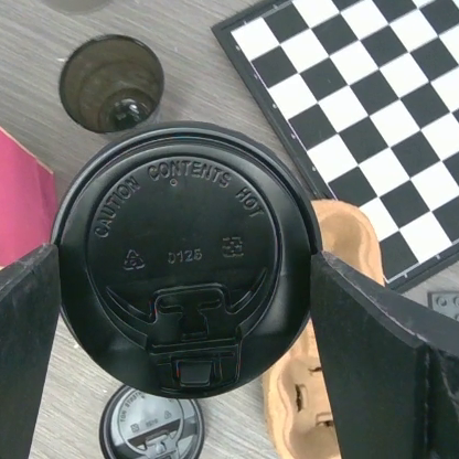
Does a 100 millimeters opening suffice to grasp the round black plastic lid seen at (185, 237) across its width?
(A) Yes (B) No
(A)
What's the length of the vector from the black-and-white chessboard seen at (449, 110) to the round black plastic lid seen at (185, 237)?
(A) 200 millimeters (B) 45 millimeters (C) 418 millimeters (D) 95 millimeters
(C)
Need the farther of the round black plastic lid seen at (185, 237) and the black-and-white chessboard from the camera.
(A) the round black plastic lid (B) the black-and-white chessboard
(B)
